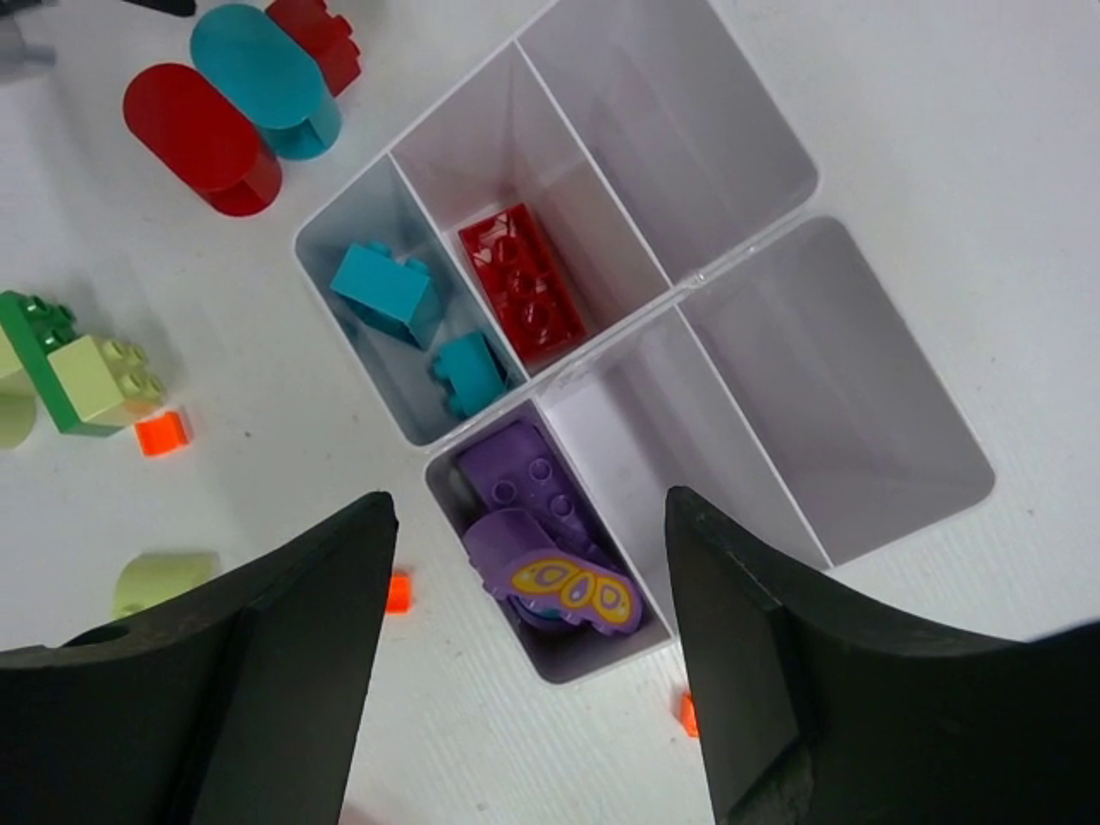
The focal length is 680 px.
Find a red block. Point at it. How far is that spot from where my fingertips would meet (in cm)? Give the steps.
Where the fingertips would meet: at (529, 505), depth ~ 14.9 cm
Red block: at (174, 110), depth ~ 28.2 cm
Forward = object depth - fingertip depth = 28.2 - 14.9 = 13.3 cm
Right of the fingertips ~ -15.4 cm
Down from the fingertips ~ -14.8 cm
Total distance = sqrt(forward**2 + right**2 + down**2) = sqrt(13.3**2 + (-15.4)**2 + (-14.8)**2) = 25.2 cm
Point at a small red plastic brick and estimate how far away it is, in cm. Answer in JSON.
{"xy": [322, 33], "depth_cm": 29.2}
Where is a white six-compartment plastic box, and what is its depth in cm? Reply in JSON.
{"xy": [750, 370], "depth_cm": 29.1}
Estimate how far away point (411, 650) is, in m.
0.303
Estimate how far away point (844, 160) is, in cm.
33.2
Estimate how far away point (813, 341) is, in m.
0.232
